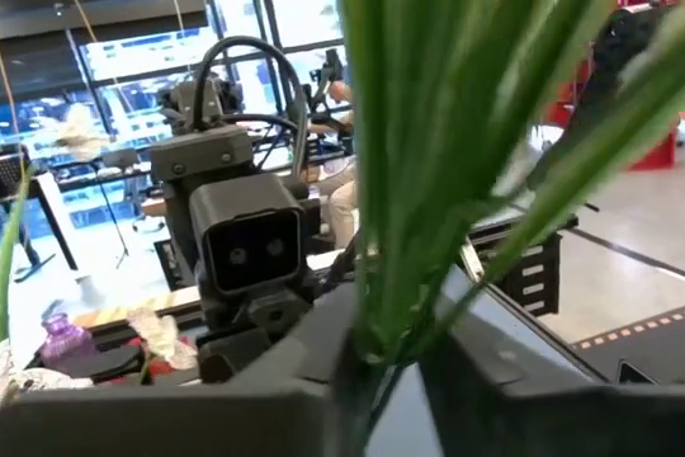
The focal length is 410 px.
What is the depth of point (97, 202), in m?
3.981
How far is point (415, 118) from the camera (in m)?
0.066
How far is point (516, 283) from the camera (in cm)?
83.7
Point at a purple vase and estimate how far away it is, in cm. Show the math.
Pixel: (69, 343)
Edge pixels: (49, 318), (72, 358)
Size in the image = sqrt((72 - 49)**2 + (358 - 318)**2) = 46 px
Physical size ~ 6.3 cm
Distance from the camera = focal length * physical size / size in the image = 410 * 6.3 / 46 = 56.2 cm
